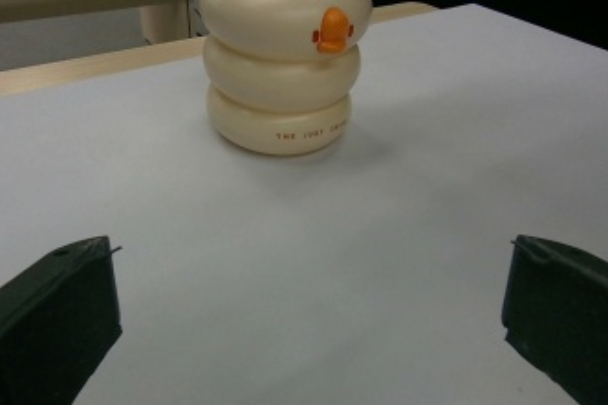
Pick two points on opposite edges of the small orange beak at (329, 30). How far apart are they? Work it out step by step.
Real span ~ 1.6 cm
Edges: (320, 25), (346, 39)
Span in pixels = sqrt((346 - 320)**2 + (39 - 25)**2) = 30 px
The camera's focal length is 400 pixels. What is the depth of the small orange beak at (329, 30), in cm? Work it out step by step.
Distance = focal length * real span / span in pixels = 400 * 1.6 / 30 = 21.3 cm
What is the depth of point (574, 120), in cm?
33.9
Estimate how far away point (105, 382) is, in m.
0.159
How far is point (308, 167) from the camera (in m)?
0.268
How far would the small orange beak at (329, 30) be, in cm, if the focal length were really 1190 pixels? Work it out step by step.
Distance = focal length * real span / span in pixels = 1190 * 1.6 / 30 = 63.5 cm
